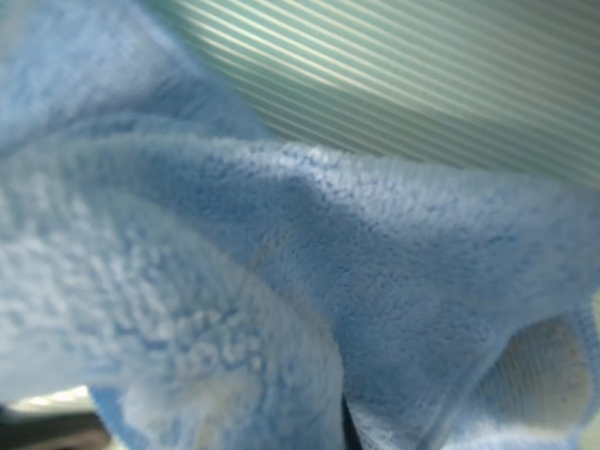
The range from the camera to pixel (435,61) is 7.6 cm.
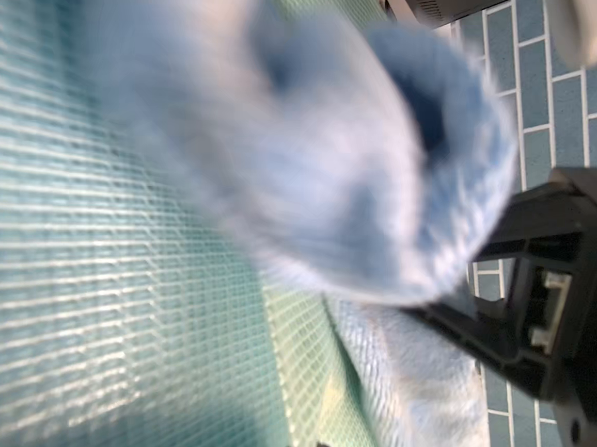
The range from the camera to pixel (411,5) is 30.2 cm.
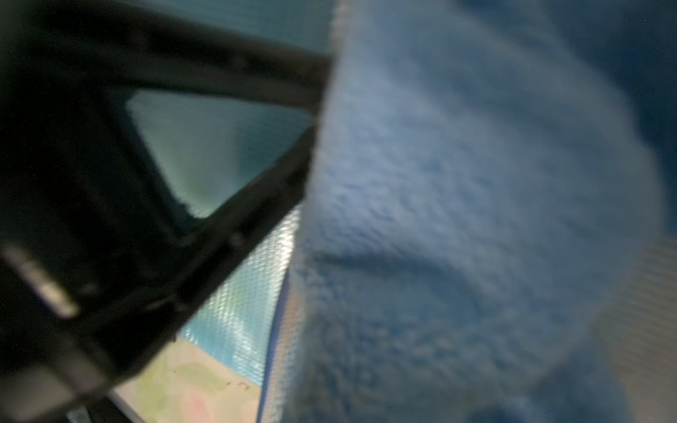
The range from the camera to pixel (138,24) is 5.4 cm.
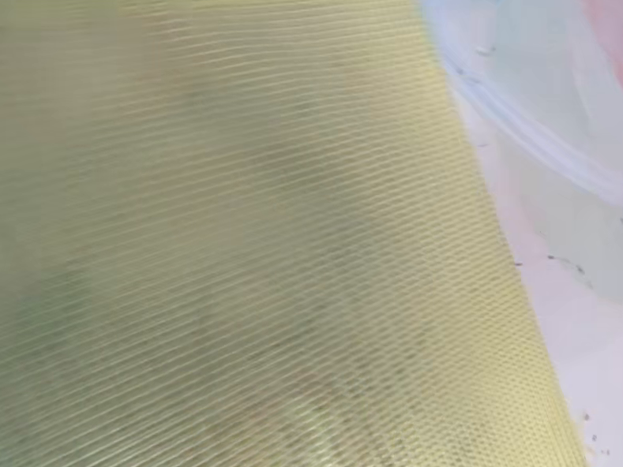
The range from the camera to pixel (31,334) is 17.1 cm.
